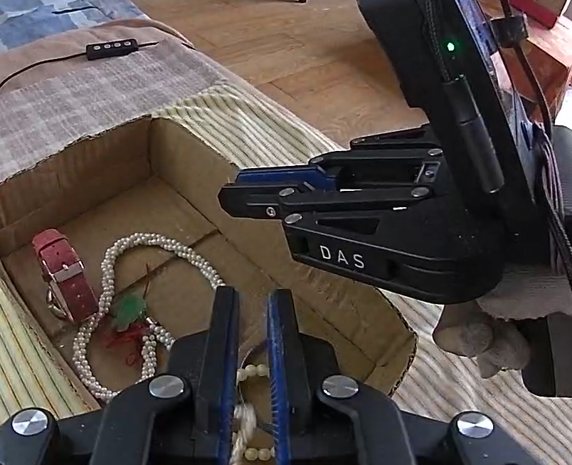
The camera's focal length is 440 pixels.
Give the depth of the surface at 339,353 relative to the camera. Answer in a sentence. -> Along the camera's viewing axis, the surface at 339,353 is 293 millimetres out.
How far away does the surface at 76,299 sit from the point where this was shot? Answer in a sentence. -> From the viewpoint of this photo, the surface at 76,299 is 227 millimetres away.
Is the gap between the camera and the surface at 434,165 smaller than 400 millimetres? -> Yep
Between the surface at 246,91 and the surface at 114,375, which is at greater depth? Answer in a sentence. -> In this photo, of the surface at 246,91 and the surface at 114,375, the more distant one is the surface at 246,91.
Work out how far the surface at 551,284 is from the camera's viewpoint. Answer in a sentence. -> The depth at the surface at 551,284 is 127 millimetres.
